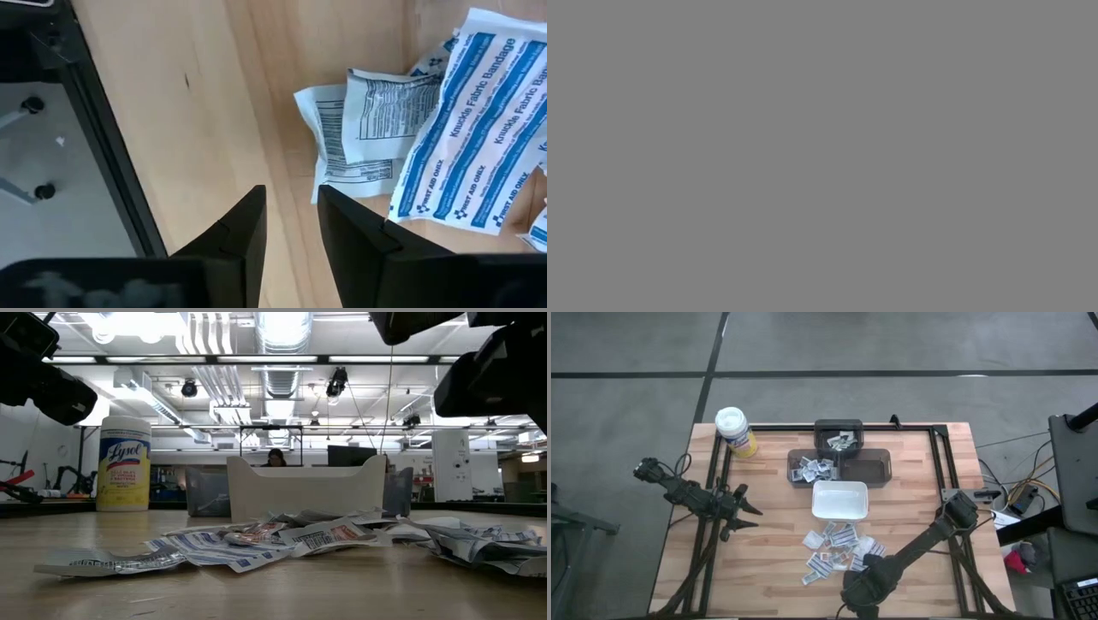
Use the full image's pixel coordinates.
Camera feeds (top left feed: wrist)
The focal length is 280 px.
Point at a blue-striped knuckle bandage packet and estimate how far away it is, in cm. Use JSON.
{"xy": [466, 141], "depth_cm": 11.4}
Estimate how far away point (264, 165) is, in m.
0.135
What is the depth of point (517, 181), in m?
0.119
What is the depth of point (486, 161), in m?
0.116
